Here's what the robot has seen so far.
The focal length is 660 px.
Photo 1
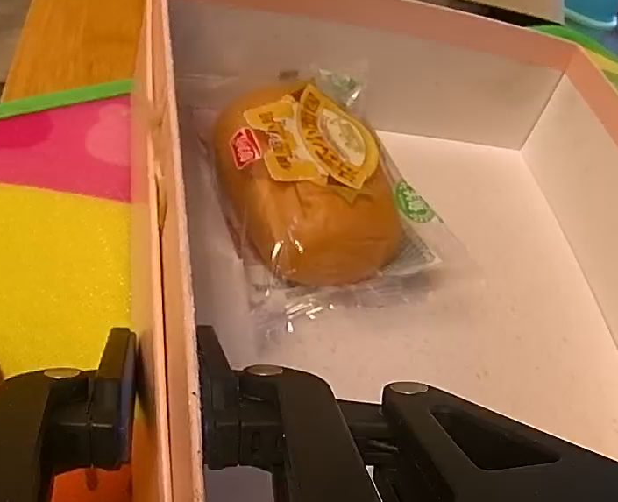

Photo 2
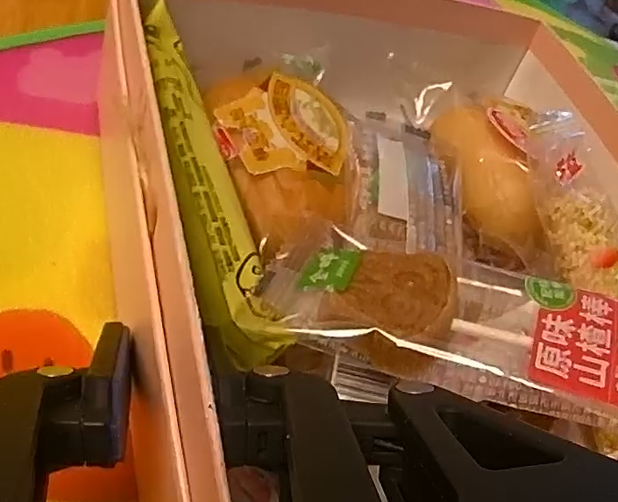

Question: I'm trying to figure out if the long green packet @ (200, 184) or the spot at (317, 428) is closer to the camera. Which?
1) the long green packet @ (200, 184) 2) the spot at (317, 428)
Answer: 2) the spot at (317, 428)

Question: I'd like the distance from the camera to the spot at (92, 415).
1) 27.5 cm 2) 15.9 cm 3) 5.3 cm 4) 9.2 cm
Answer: 4) 9.2 cm

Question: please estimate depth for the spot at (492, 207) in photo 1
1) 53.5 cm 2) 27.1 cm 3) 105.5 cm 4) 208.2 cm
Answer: 2) 27.1 cm

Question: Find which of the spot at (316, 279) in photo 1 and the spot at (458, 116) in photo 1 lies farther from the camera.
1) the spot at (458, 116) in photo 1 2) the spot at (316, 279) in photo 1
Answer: 1) the spot at (458, 116) in photo 1

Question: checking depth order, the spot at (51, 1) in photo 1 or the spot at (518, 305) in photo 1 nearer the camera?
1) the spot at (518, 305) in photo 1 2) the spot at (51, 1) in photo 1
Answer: 1) the spot at (518, 305) in photo 1

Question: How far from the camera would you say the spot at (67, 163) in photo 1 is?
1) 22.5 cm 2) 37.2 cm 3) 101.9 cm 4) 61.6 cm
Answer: 1) 22.5 cm

